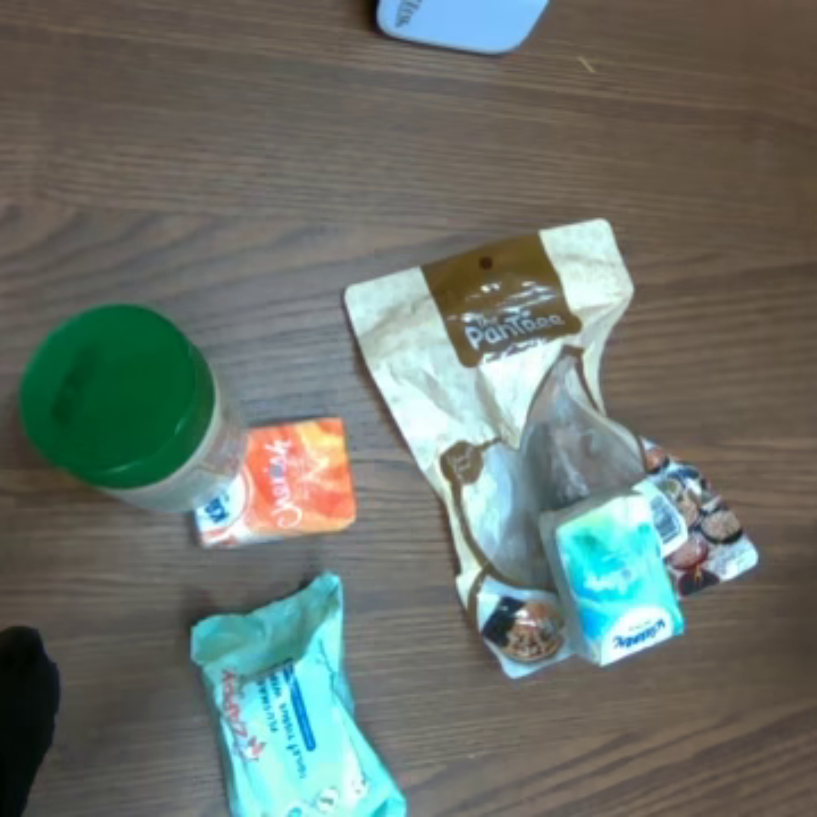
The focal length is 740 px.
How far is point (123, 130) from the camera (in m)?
0.363
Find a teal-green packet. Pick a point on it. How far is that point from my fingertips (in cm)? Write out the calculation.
Where the fingertips would meet: at (405, 671), depth ≈ 9.5 cm
Teal-green packet: at (307, 770), depth ≈ 33.5 cm
Ahead = object depth - fingertip depth = 33.5 - 9.5 = 24.0 cm
Right of the fingertips ≈ -4.7 cm
Down from the fingertips ≈ 13.1 cm
Distance = sqrt(ahead^2 + right^2 + down^2) = sqrt(24.0^2 + (-4.7)^2 + 13.1^2) = 27.7 cm
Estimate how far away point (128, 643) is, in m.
0.340
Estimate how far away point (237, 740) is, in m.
0.326
